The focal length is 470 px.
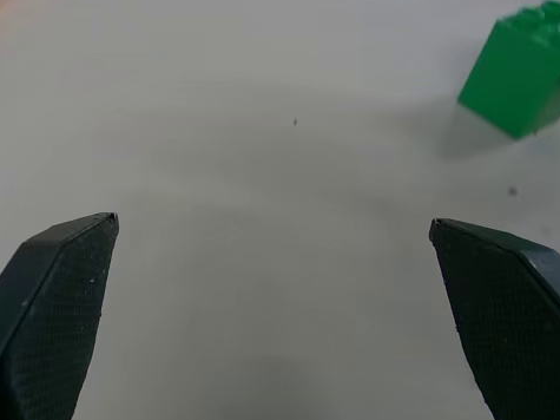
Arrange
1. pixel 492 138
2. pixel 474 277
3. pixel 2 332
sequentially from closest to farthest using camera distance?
pixel 2 332 < pixel 474 277 < pixel 492 138

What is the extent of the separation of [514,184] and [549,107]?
4.1cm

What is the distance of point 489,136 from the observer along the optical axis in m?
0.19

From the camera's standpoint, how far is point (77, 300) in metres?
0.07

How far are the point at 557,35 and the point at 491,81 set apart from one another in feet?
0.09

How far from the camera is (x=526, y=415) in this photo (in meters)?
0.07

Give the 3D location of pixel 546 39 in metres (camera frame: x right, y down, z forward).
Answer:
(0.100, -0.064, 0.180)

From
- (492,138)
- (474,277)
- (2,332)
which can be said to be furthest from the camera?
(492,138)

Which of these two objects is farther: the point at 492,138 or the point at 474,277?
the point at 492,138

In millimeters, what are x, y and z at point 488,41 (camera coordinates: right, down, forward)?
(84, -68, 193)

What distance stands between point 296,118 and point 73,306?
0.13 meters

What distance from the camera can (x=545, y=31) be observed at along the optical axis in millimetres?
184

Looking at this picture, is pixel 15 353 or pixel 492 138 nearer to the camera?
pixel 15 353

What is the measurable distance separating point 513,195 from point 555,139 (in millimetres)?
45

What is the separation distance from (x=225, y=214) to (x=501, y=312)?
0.273 feet

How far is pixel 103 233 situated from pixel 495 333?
7.3 cm

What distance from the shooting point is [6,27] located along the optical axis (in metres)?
0.21

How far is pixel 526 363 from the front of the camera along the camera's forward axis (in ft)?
0.23

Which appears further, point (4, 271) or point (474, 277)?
point (474, 277)

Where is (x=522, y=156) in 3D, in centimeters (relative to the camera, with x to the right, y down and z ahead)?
(9.4, -2.1, 18.6)

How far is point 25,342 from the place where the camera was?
5.8 centimetres

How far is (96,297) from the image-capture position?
8.6 centimetres

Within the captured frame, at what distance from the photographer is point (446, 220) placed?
4.08 inches
